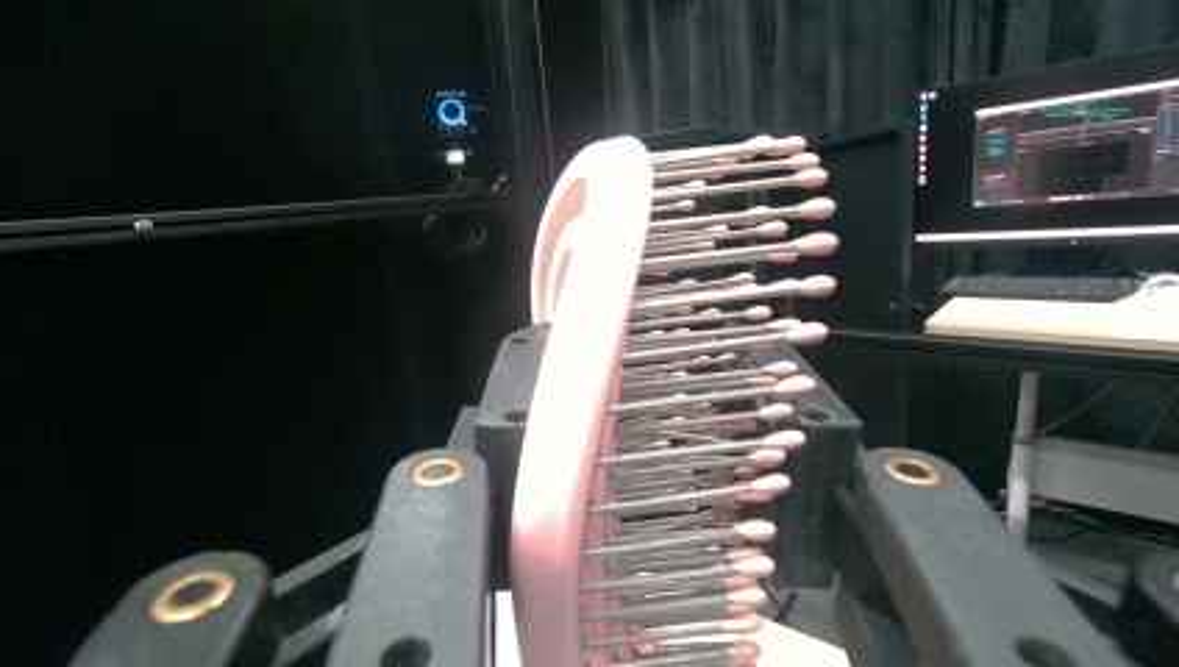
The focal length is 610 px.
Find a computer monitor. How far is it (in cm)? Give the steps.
Location: (1046, 165)
Endpoints: (1046, 70), (1046, 243)
Size in the image = 243 - 70 = 173 px
Actual size ≈ 34.6 cm
Distance from the camera = focal length · actual size / size in the image = 610 · 34.6 / 173 = 122.0 cm
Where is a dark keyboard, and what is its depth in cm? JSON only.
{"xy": [1046, 287], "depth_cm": 118.4}
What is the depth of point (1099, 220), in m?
1.20
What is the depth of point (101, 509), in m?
0.98
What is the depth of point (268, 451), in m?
1.16
